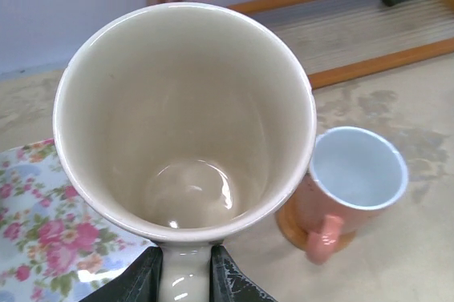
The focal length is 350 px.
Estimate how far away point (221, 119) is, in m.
0.174
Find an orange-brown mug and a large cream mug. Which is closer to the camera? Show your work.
Orange-brown mug: pixel (354, 176), depth ≈ 33.2 cm
Large cream mug: pixel (185, 120), depth ≈ 17.9 cm
Depths: 17.9 < 33.2
Closer: large cream mug
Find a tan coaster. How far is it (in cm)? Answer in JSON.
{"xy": [289, 234], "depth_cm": 36.4}
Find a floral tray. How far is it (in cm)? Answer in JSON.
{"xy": [45, 248], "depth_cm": 35.5}
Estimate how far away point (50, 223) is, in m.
0.368
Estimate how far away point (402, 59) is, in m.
0.469
